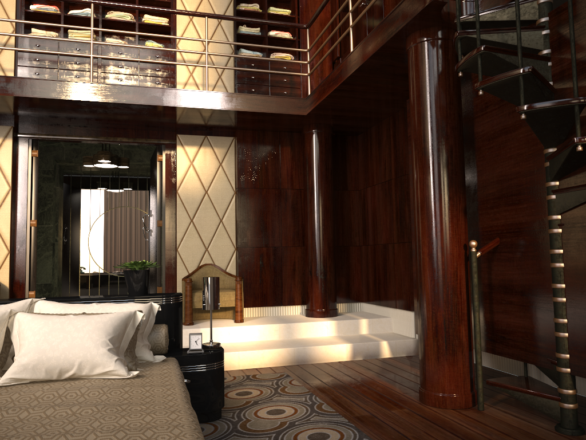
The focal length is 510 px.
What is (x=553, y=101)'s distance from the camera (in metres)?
2.15

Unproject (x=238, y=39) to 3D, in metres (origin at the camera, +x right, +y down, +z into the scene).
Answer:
(-0.62, -2.03, 5.72)

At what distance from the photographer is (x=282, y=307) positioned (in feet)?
17.3

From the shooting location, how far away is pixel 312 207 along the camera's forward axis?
199 inches

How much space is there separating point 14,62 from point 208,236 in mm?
2457

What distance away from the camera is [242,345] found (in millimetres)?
4277

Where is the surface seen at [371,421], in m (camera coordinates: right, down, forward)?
(0.41, 1.05, 2.64)

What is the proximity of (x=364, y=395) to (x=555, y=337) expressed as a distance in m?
1.20

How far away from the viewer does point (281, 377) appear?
366cm

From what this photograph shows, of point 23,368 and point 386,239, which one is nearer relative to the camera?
point 23,368

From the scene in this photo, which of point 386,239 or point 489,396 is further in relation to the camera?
point 386,239

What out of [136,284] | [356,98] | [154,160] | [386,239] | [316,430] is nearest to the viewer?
[316,430]

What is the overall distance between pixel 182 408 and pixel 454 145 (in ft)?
6.99

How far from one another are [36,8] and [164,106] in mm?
1908

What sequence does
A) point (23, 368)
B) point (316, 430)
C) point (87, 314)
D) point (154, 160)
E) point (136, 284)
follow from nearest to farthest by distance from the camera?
point (23, 368)
point (87, 314)
point (316, 430)
point (136, 284)
point (154, 160)

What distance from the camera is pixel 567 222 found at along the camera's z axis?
2435mm

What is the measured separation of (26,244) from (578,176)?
181 inches

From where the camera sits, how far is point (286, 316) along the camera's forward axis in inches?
202

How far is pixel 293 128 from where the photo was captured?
17.2 ft

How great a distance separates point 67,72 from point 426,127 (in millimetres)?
3701

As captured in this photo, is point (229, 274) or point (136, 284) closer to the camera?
point (136, 284)

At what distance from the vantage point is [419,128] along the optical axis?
3.03 meters

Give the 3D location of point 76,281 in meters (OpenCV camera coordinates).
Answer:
(-2.80, 0.80, 6.56)
